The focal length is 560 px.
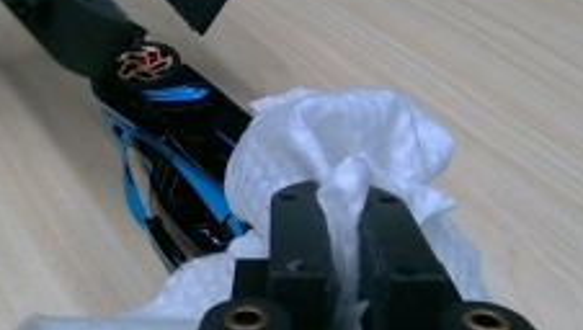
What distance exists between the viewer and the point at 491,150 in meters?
0.23

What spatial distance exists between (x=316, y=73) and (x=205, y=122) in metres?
0.13

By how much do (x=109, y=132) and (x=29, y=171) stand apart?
0.04m

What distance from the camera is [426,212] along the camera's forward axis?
107 mm

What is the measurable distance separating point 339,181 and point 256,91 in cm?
16.2

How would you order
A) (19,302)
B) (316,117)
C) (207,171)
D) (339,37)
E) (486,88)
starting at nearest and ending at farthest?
(316,117) < (207,171) < (19,302) < (486,88) < (339,37)

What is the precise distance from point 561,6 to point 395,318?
11.57 inches

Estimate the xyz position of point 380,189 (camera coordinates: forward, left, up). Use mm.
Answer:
(106, -17, -5)

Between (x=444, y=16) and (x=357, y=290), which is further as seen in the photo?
(x=444, y=16)

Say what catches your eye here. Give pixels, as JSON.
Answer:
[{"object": "soft wipe", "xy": [336, 153]}]

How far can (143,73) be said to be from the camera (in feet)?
0.53

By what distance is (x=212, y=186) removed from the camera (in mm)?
134

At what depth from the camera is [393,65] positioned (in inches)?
10.75

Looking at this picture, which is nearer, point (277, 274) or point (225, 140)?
point (277, 274)

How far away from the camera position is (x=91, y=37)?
14.2 cm

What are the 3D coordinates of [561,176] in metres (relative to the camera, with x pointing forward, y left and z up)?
(0.223, -0.106, -0.005)

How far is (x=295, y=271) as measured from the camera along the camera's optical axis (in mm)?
74

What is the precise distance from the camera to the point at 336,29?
29.4 centimetres
